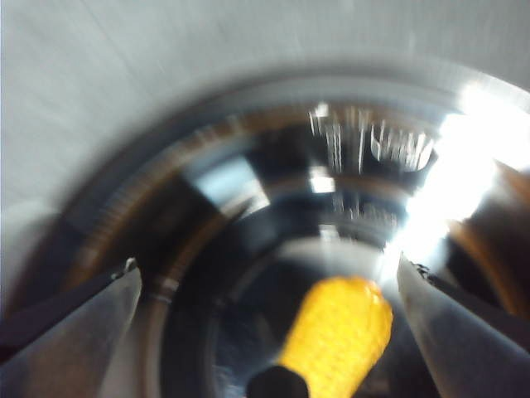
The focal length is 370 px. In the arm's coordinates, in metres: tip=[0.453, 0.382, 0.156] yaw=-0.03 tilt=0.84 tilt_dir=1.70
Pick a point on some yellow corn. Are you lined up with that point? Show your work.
Yellow corn: at (340, 336)
Where the gripper would land if it went straight down: (302, 322)
Gap right in the picture ≈ 0.024 m
Gap up in the picture ≈ -0.017 m
Picture right, in the arm's axes = (cos(yaw), sin(yaw)) = (cos(-0.03), sin(-0.03)) = (1.000, -0.030)
Picture up, in the arm's axes = (-sin(yaw), cos(yaw)) = (0.030, 1.000)
Move = gap right · picture right + gap up · picture up = 0.024 · (1.000, -0.030) + (-0.017) · (0.030, 1.000) = (0.023, -0.018) m
Target = tip + move = (0.453, 0.382) + (0.023, -0.018) = (0.476, 0.364) m
Length of the move = √(0.023² + (-0.018)²) = 0.029 m
Lined up (within 0.02 m)? 0.029 ≥ 0.02, so no
